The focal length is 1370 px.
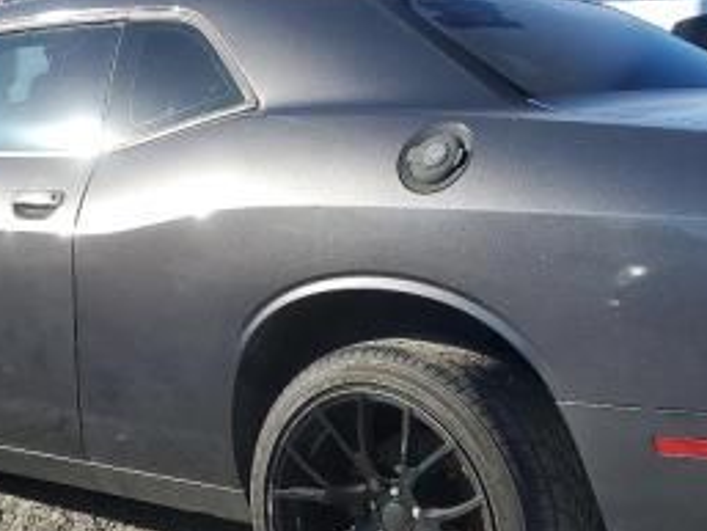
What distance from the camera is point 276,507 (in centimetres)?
309

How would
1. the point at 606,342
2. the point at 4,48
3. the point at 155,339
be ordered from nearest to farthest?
the point at 606,342, the point at 155,339, the point at 4,48

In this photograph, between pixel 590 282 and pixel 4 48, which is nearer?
pixel 590 282

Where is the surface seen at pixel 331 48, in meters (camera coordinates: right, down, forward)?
(-0.05, -0.51, 3.24)

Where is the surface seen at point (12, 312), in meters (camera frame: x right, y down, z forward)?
(-0.89, 0.12, 3.53)

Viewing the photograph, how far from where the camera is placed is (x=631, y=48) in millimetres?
3693

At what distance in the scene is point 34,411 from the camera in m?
3.58

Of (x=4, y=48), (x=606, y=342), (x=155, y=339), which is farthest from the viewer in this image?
(x=4, y=48)

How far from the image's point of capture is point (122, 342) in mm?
3340

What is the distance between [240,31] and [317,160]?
51cm

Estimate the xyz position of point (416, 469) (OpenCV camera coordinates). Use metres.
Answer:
(0.13, 0.43, 2.90)

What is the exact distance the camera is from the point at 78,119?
11.7 ft

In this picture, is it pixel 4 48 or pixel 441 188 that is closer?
pixel 441 188

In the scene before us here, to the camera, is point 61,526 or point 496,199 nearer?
point 496,199

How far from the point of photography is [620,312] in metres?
2.63

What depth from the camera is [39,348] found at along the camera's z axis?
3512 mm

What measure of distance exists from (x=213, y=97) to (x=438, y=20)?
58 cm

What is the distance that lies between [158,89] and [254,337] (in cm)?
74

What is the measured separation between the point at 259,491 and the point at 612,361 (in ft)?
3.00

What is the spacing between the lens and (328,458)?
3.05m

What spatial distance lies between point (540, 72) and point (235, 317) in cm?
92

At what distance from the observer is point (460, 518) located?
285cm

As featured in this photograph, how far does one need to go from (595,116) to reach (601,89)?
412mm
